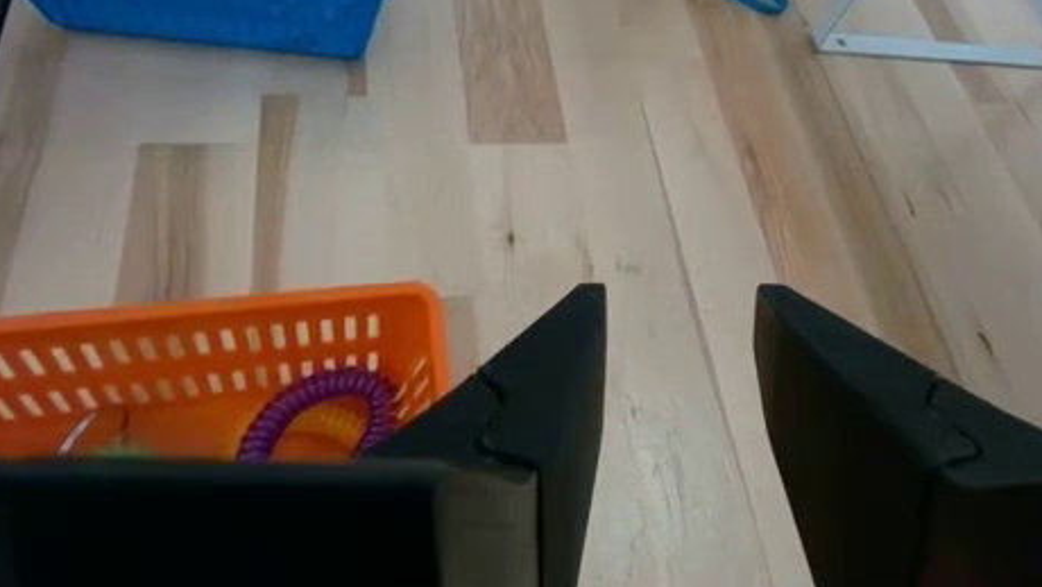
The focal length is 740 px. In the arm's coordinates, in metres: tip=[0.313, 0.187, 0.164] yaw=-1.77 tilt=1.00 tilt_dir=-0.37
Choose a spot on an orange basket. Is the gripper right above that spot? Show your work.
Orange basket: at (137, 370)
Spot straight below the gripper: (513, 535)
Offset right in the image ≈ -0.121 m
Offset up in the image ≈ 0.034 m
Image right, in the arm's axes = (cos(yaw), sin(yaw)) = (cos(-1.77), sin(-1.77)) = (-0.198, -0.980)
Image up, in the arm's axes = (-sin(yaw), cos(yaw)) = (0.980, -0.198)
Move = offset right · image right + offset up · image up = -0.121 · (-0.198, -0.980) + 0.034 · (0.980, -0.198) = (0.057, 0.112) m
Target = tip + move = (0.313, 0.187) + (0.057, 0.112) = (0.370, 0.299) m
Length of the move = √(0.057² + 0.112²) = 0.126 m
Lined up (within 0.02 m)? 0.126 ≥ 0.02, so no
